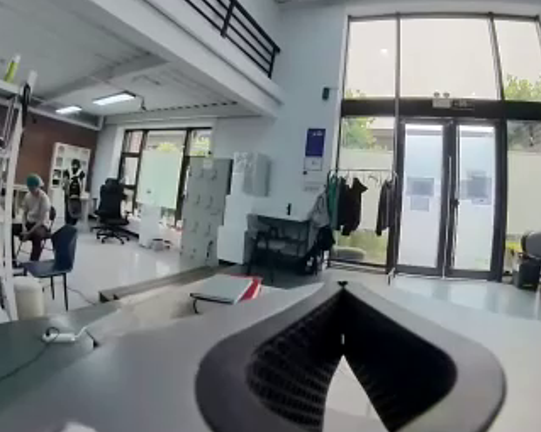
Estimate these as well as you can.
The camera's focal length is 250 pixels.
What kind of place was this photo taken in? An open indoor workspace or office
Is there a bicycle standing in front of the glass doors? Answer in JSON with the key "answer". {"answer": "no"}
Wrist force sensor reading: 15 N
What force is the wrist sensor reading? 15 N
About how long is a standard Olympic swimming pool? 50 metres
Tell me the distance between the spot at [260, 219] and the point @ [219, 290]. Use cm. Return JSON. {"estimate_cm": 294}
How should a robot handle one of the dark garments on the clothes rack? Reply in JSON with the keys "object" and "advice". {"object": "dark garment on the clothes rack", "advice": "Grip the hanger or the shoulder area gently, lift it clear of the rail, and avoid pulling on the fabric."}
